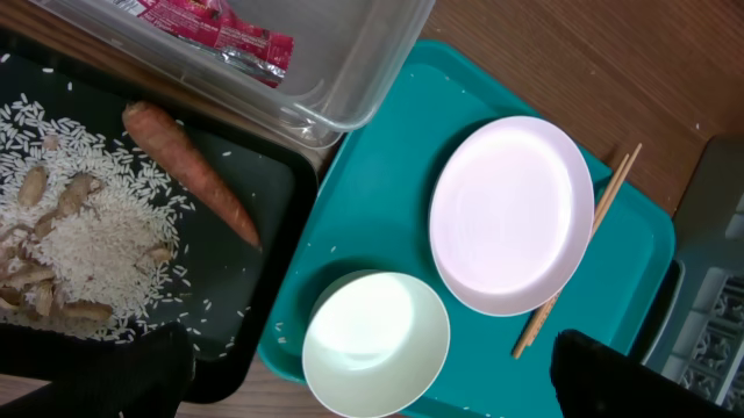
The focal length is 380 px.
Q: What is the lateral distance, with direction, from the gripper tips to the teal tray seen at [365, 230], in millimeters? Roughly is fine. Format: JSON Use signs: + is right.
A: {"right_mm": -6}
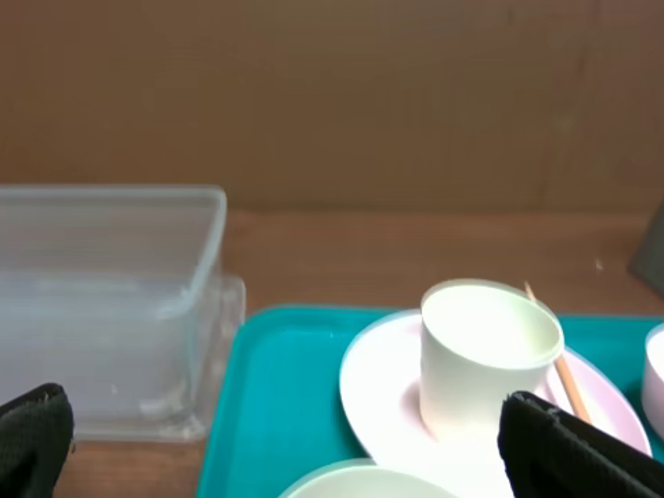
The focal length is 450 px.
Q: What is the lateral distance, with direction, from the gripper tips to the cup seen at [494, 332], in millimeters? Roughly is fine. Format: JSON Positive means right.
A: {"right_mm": 130}
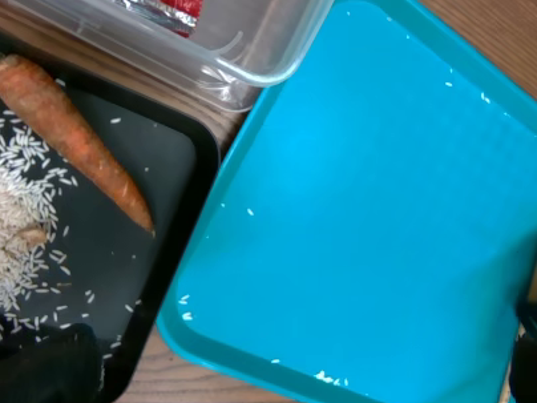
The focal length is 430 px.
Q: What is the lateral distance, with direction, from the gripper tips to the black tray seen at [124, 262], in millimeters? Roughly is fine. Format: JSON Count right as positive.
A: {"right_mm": -121}
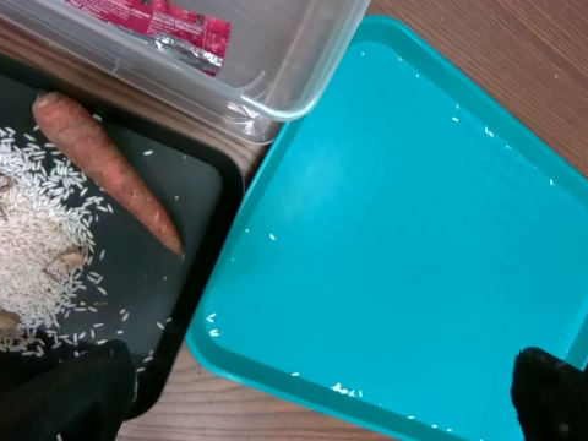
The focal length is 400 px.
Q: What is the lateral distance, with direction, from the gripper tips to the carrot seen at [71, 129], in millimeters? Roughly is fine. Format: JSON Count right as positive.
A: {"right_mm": -150}
